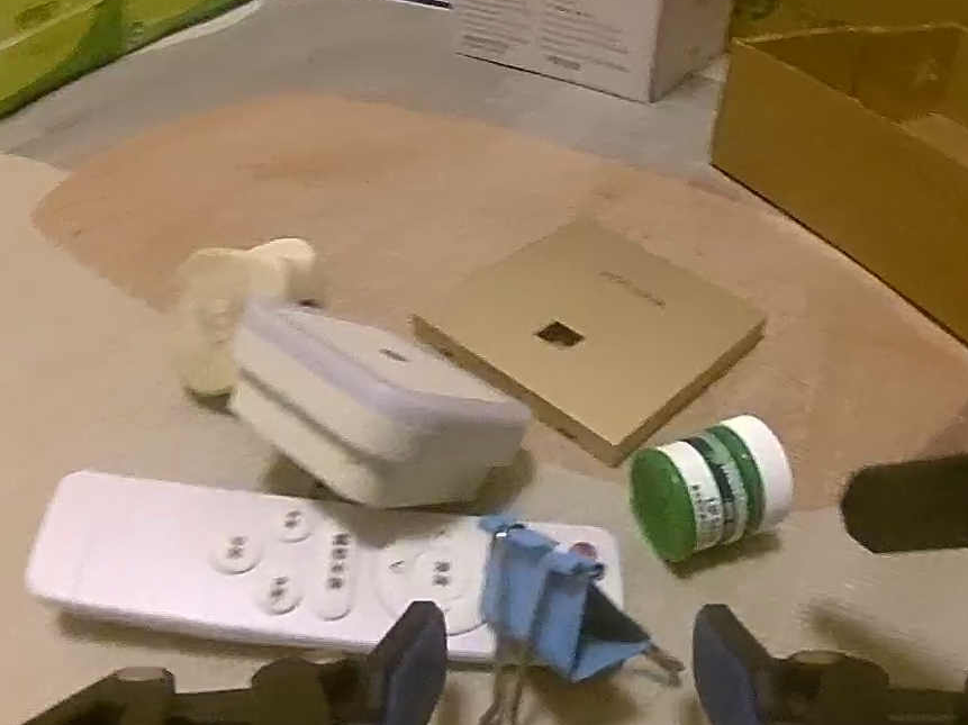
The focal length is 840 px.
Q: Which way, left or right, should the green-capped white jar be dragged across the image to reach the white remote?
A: Left
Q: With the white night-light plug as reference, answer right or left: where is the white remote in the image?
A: Left
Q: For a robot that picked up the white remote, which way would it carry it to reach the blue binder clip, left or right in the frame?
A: Right
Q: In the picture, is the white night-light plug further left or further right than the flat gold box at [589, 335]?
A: Left
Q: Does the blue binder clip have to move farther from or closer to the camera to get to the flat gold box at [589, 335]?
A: Farther
